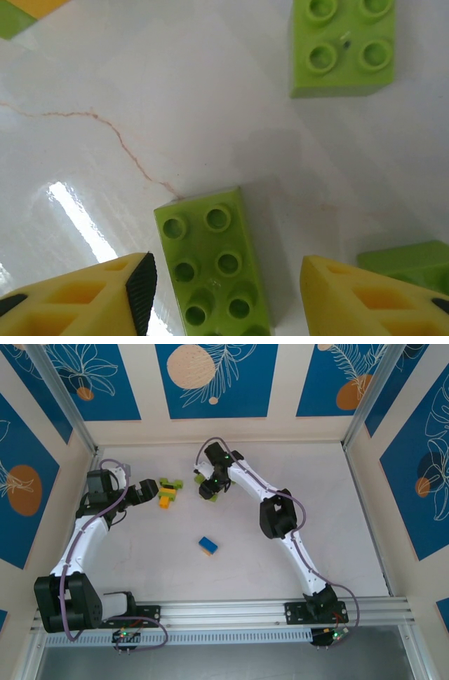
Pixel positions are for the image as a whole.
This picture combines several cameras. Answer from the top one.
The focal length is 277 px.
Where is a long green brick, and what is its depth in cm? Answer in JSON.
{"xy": [213, 266], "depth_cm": 9.8}
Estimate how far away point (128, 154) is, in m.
0.120
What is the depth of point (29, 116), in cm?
12.7
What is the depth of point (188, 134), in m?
0.116
